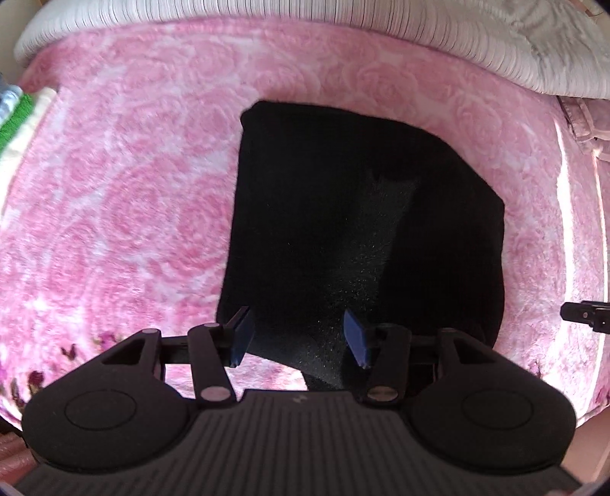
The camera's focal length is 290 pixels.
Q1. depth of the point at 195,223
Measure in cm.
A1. 31.6cm

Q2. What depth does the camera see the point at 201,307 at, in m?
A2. 0.289m

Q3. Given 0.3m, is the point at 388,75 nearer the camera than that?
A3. No

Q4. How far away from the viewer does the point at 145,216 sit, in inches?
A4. 12.3in

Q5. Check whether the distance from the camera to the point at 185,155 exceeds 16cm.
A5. Yes

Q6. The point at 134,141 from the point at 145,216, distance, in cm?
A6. 12.4cm

